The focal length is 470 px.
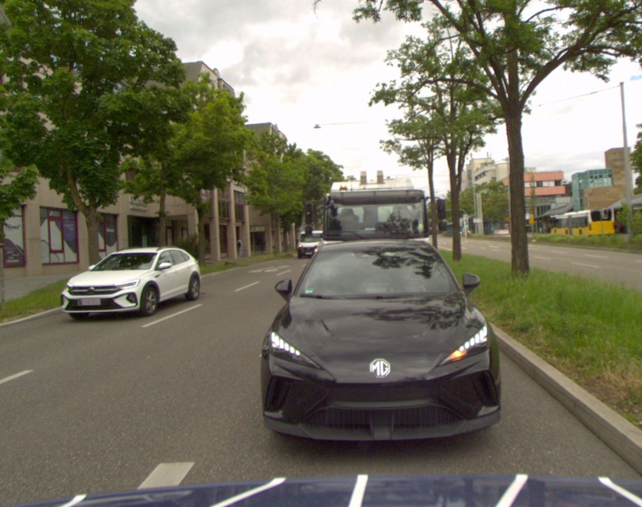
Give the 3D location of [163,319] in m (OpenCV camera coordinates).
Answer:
(-3.46, 1.47, 11.00)

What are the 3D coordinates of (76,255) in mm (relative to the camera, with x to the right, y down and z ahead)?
(-13513, 32, 27841)

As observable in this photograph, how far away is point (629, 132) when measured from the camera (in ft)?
95.7

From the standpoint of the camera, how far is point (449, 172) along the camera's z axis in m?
20.2

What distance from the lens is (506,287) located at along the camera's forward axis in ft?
33.7

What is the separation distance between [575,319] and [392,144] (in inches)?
611

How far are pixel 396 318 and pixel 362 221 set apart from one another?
731cm

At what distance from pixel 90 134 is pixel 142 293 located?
907 centimetres

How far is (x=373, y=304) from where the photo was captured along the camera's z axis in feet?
14.7

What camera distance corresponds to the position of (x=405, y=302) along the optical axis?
5.09 metres

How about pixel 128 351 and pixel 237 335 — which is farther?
pixel 237 335

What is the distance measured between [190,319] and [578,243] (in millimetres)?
33500

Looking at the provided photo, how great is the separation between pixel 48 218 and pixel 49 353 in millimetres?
20539

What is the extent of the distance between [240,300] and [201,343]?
565 cm

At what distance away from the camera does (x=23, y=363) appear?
7459 mm

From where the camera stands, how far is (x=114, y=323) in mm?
10749

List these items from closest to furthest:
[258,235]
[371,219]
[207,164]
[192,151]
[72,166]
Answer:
1. [371,219]
2. [72,166]
3. [192,151]
4. [207,164]
5. [258,235]

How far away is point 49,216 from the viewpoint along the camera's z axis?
85.2ft

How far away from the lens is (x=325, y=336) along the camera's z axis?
365cm

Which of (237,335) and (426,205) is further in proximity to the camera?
(426,205)

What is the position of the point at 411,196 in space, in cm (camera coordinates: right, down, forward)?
(188, -117, 943)

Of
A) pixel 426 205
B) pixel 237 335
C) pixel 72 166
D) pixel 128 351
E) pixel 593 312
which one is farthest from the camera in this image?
pixel 72 166

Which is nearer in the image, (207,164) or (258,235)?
(207,164)
